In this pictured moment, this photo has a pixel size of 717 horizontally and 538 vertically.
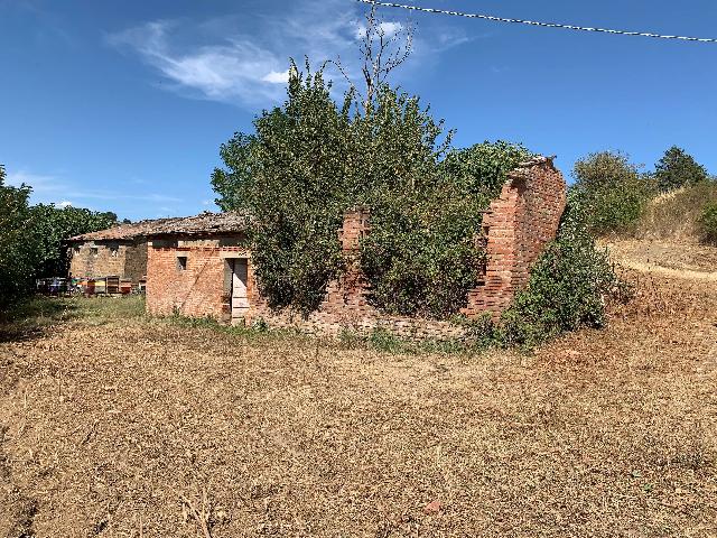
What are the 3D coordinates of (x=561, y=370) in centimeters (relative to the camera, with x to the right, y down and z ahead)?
(316, 158, 829)

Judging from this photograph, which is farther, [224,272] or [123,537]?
[224,272]

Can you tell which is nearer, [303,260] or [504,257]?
[504,257]

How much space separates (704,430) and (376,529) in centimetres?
386

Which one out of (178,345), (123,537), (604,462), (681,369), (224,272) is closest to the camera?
(123,537)

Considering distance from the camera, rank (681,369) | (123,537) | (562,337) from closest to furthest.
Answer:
(123,537)
(681,369)
(562,337)

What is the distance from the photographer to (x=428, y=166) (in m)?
16.5

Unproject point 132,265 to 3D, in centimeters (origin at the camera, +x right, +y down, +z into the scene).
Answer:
(-1283, -22, 3027)

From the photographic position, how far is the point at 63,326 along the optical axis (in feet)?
49.4

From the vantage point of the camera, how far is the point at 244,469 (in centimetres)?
512

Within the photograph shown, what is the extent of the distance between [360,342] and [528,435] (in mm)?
6007

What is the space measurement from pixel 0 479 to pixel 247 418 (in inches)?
100

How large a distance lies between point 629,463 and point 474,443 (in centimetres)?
145

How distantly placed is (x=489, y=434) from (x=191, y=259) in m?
13.0

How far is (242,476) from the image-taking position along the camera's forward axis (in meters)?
4.96

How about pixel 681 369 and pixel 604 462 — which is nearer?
pixel 604 462

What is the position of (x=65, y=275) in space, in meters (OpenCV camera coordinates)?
(-19.05, 0.40, 34.62)

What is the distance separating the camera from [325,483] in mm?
4785

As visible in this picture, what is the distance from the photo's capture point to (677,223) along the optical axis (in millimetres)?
22188

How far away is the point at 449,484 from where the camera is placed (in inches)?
184

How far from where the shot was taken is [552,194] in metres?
11.6

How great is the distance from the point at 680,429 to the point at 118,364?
888 cm

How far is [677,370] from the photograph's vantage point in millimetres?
7641
